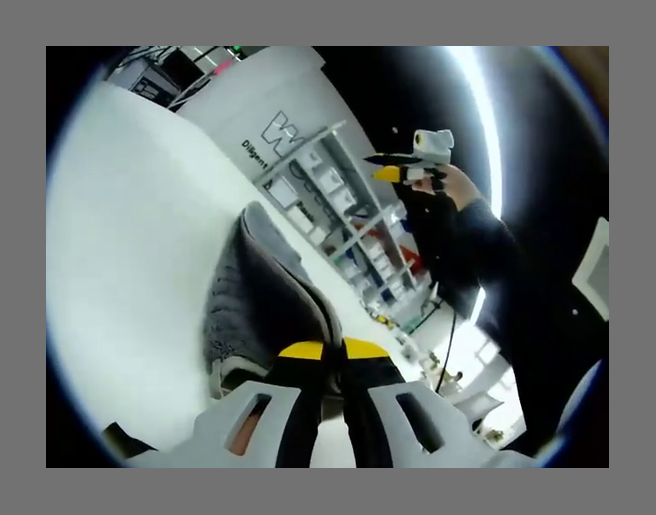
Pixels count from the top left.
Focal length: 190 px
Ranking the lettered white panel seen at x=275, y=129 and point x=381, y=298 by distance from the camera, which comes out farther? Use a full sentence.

Of the pair the lettered white panel seen at x=275, y=129 and point x=381, y=298, the one farther out is point x=381, y=298.

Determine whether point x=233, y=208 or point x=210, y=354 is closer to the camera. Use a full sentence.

Of point x=210, y=354 and point x=233, y=208, the one nearer the lens is point x=210, y=354.

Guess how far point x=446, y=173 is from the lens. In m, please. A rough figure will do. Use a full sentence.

Measured from the camera, point x=446, y=173 is 0.3 metres away.

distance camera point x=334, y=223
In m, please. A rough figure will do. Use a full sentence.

Measured from the camera, point x=334, y=223 is 3.5 metres away.

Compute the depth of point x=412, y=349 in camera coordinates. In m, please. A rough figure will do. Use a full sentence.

From the viewpoint of this photo, point x=412, y=349 is 1.0 metres away.

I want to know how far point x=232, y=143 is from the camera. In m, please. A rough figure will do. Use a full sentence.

From the lens, point x=232, y=143 is about 2.1 metres away.

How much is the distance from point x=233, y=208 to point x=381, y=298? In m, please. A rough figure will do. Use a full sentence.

The direct distance between point x=233, y=208 and point x=381, y=298 works out to 4.6 metres.

